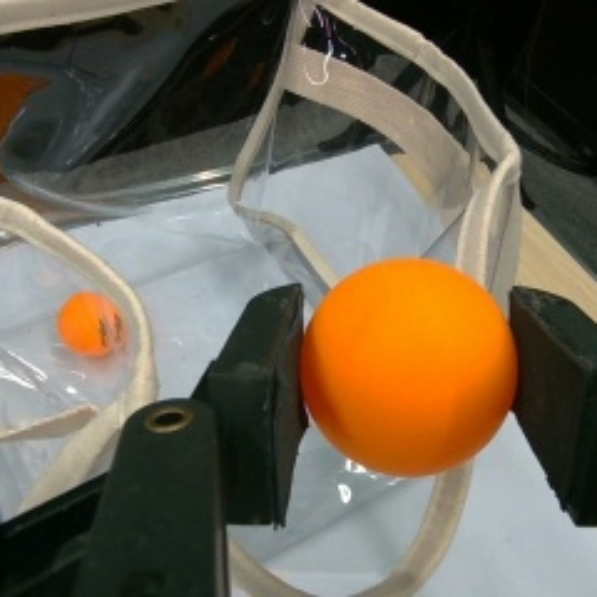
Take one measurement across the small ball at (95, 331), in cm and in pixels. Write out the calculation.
Real span ≈ 4.1 cm
Endpoints: (65, 302), (115, 351)
Apparent span = sqrt((115 - 65)^2 + (351 - 302)^2) = 70 px
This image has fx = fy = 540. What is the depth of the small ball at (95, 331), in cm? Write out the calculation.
Depth = focal length * real span / apparent span = 540 * 4.1 / 70 = 31.6 cm
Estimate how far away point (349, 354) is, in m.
0.083
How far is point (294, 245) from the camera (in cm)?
40.3
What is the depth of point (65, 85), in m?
0.241
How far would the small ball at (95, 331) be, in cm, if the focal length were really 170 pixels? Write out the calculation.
Depth = focal length * real span / apparent span = 170 * 4.1 / 70 = 10.0 cm
